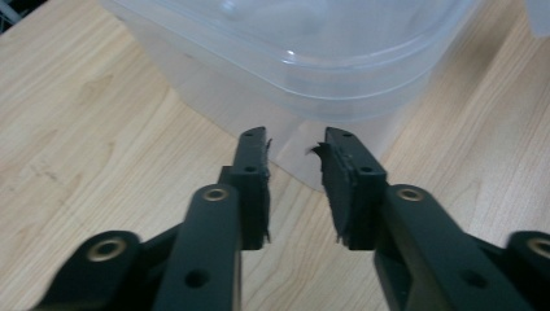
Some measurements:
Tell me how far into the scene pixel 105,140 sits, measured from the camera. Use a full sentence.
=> Measured from the camera, pixel 105,140 is 223mm away.
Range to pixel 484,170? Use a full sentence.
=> Pixel 484,170 has a depth from the camera of 167mm.
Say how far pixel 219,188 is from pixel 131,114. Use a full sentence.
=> The vector from pixel 219,188 to pixel 131,114 has a length of 189mm.
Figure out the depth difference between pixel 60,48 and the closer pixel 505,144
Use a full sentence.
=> From the camera, pixel 60,48 is more distant than pixel 505,144 by 117mm.
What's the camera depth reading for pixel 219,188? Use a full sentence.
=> In this image, the depth of pixel 219,188 is roughly 79mm.
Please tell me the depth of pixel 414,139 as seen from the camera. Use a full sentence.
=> In this image, the depth of pixel 414,139 is roughly 182mm.
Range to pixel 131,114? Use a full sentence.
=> The scene depth at pixel 131,114 is 232mm.
